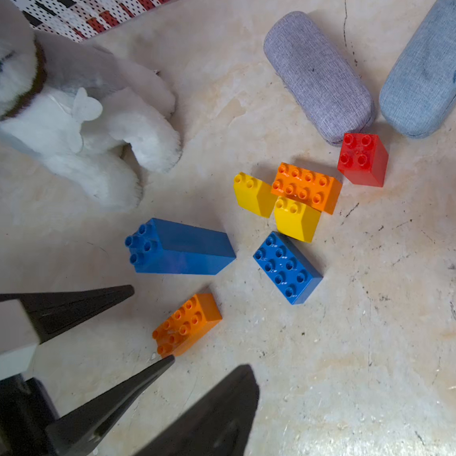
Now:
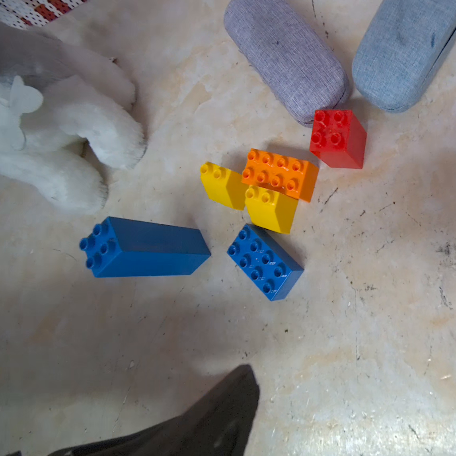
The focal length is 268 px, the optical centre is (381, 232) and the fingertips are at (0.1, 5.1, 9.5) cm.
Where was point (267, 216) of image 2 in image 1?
[293, 225]
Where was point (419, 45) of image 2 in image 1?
[442, 80]
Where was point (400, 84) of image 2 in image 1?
[423, 114]
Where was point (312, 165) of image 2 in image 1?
[336, 181]
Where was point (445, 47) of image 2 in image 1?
out of view
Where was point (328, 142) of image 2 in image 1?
[355, 162]
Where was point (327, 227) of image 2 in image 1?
[347, 239]
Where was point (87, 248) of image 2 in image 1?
[132, 246]
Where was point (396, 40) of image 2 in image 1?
[422, 75]
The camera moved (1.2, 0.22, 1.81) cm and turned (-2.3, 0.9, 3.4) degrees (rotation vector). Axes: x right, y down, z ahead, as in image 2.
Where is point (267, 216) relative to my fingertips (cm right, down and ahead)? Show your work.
Match in image 1: (293, 225)
Lens distortion: small
Without the rotation = (293, 225) rotated by (2.3, -0.9, -3.4) degrees = (288, 220)
Parallax in x = 288 - 267 = 21 px
Pixels from centre = 288 - 381 = -93 px
Depth = (focal length × move right - pixels from centre × move ahead) / parallax = (268 × 1.2 - (-93) × 1.81) / 21 = (321.6 - (-168.33)) / 21 = 489.93 / 21 = 23.3 cm
Right of the camera = (x - centre x) × depth / focal length = (267 - 381) × 23.3 / 268 = -9.9 cm
Down from the camera = (y - centre y) × depth / focal length = (216 - 232) × 23.3 / 268 = -1.4 cm
From the fingertips = (right, down, depth) - fingertips = (-9.9, -1.4, 23.3) - (0.1, 5.1, 9.5) = (-10.0, -6.5, 13.8) cm
Is that point where the fingertips would close? no
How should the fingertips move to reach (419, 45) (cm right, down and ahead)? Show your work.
Match in image 1: (442, 80)
Lens distortion: small
Without the rotation = (442, 80) rotated by (2.3, -0.9, -3.4) degrees = (429, 63)
Parallax in y = 63 - 45 = 18 px
Pixels from centre = 63 - 232 = -169 px
Depth = (focal length × move down - pixels from centre × move ahead) / parallax = (268 × 0.22 - (-169) × 1.81) / 18 = (58.96 - (-305.89)) / 18 = 364.85 / 18 = 20.3 cm
Right of the camera ≈ 2.9 cm
Down from the camera ≈ -13.3 cm
From the fingertips = (right, down, depth) - fingertips = (2.9, -13.3, 20.3) - (0.1, 5.1, 9.5) = (2.8, -18.4, 10.8) cm
Is that point where the fingertips would close? no
